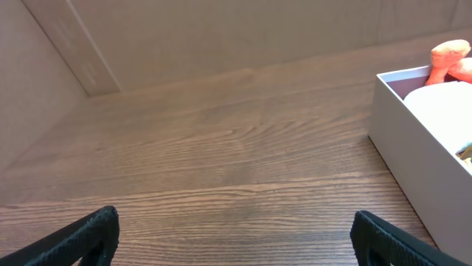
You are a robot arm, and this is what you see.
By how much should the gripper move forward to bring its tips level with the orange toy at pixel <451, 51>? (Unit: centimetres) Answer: approximately 17.8 centimetres
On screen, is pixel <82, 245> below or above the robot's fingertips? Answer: below
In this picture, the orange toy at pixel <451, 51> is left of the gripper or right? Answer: right
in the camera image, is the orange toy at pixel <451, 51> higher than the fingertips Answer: yes
